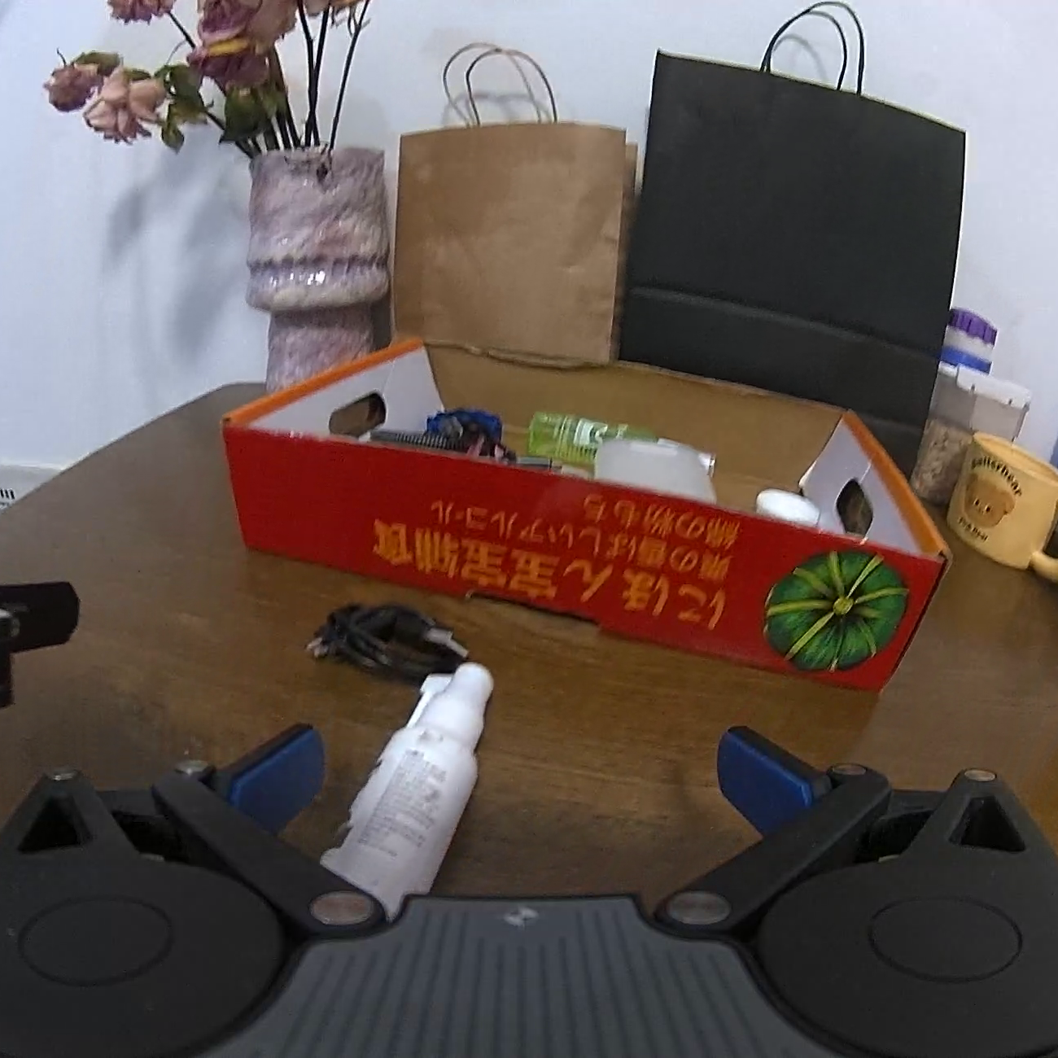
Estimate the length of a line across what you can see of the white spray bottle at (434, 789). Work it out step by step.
Real size ~ 2.8 cm
Opposite edges: (379, 758), (465, 807)
Size in pixels = sqrt((465 - 379)**2 + (807 - 758)**2) = 99 px
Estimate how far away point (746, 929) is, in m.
0.055
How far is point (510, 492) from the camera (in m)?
0.233
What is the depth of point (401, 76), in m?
0.420
